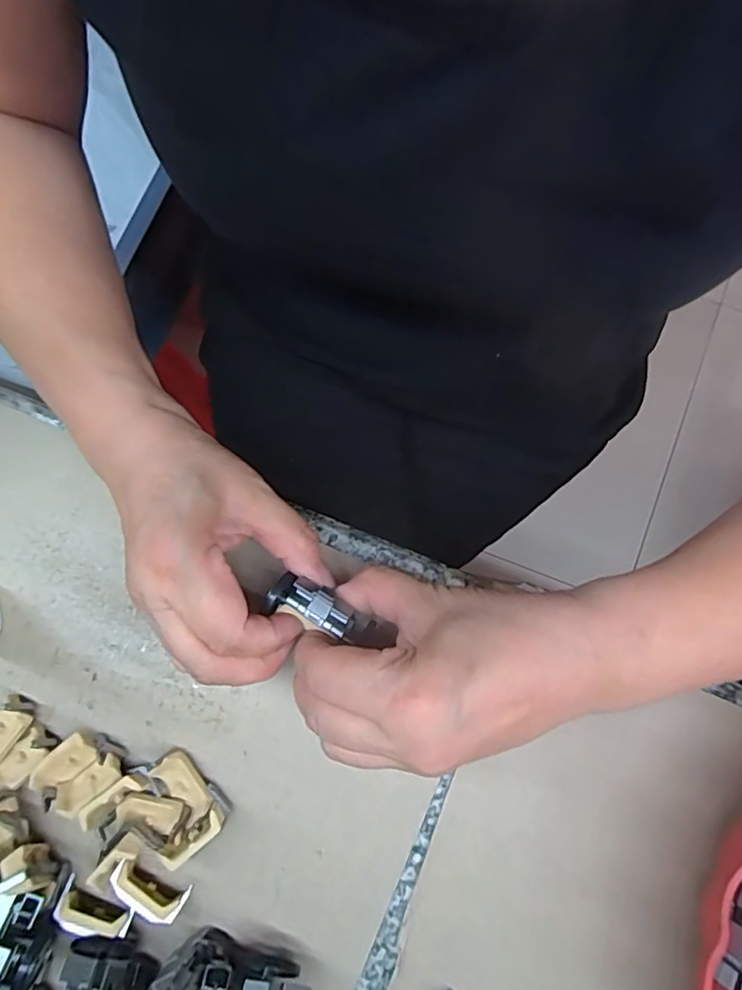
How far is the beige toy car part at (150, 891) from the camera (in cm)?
25.2
